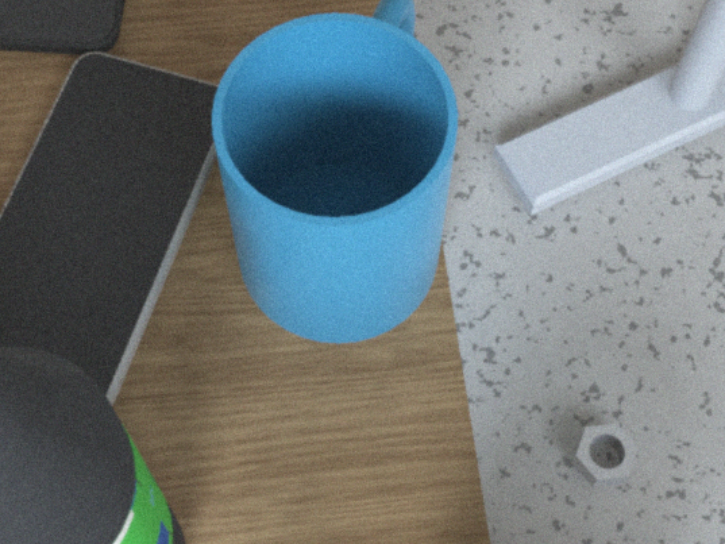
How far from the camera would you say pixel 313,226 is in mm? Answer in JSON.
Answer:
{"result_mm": 382}
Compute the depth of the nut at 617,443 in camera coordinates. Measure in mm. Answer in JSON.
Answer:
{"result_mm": 454}
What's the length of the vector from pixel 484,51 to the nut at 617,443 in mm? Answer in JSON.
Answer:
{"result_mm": 174}
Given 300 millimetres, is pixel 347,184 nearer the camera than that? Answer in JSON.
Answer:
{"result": false}
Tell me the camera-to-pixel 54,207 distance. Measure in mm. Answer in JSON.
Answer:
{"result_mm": 487}
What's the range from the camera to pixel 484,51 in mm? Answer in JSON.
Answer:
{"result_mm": 527}
